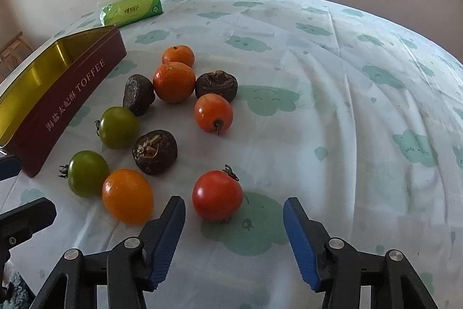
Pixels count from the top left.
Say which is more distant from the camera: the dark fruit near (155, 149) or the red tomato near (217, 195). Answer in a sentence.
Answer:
Depth comparison of the dark fruit near (155, 149) and the red tomato near (217, 195): the farther is the dark fruit.
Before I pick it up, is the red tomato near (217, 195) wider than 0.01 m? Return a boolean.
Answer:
True
